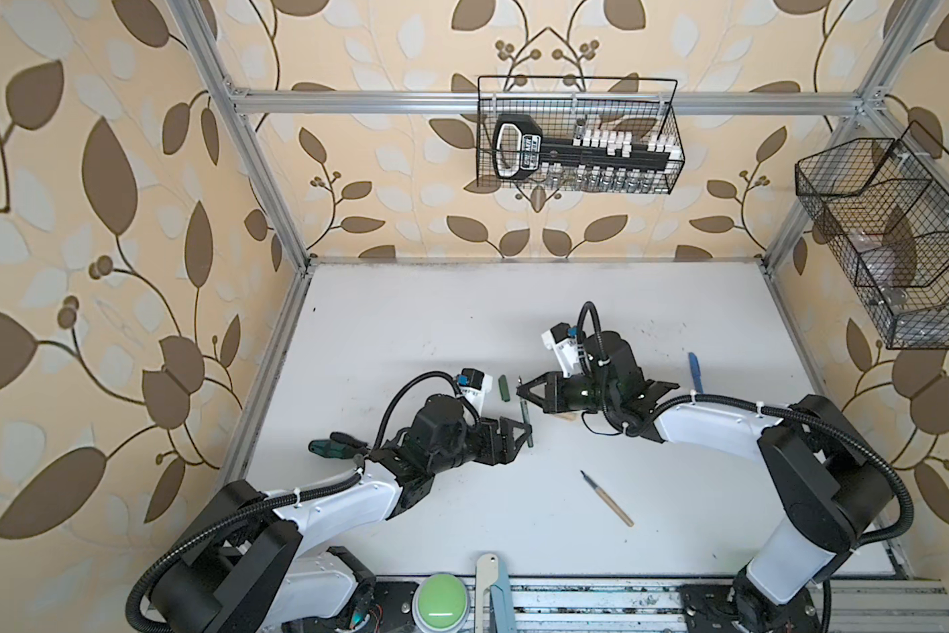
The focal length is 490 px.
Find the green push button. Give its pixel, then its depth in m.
(441, 600), 0.739 m
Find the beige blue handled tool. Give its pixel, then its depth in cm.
(489, 582), 74.6 cm
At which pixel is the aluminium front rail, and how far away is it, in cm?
(554, 610), 75.9 cm
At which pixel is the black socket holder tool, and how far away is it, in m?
(520, 150), 0.852 m
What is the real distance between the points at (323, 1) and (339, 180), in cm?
35.7
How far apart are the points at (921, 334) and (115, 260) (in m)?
1.11
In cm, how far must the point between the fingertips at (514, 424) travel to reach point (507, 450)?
9.8
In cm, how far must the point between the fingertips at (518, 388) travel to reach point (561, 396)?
10.8
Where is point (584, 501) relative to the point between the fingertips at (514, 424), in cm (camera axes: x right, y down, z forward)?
12.1, 13.6, 0.8
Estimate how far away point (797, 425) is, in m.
0.52
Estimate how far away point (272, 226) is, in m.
1.14
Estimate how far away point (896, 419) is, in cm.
87.8
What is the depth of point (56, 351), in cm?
60.3
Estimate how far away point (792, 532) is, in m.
0.52
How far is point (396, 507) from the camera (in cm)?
62.7
